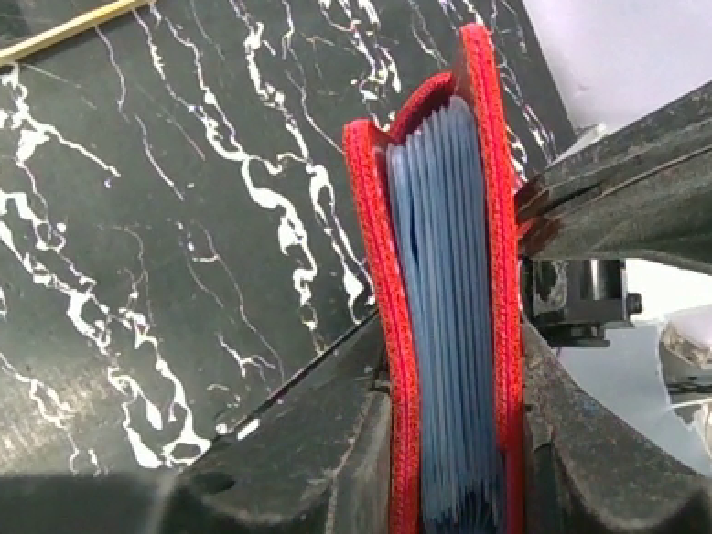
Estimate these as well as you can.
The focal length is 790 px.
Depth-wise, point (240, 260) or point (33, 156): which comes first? point (33, 156)
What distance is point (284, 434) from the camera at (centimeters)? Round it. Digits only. 9
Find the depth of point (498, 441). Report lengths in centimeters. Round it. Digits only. 10
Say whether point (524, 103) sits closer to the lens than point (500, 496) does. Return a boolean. false
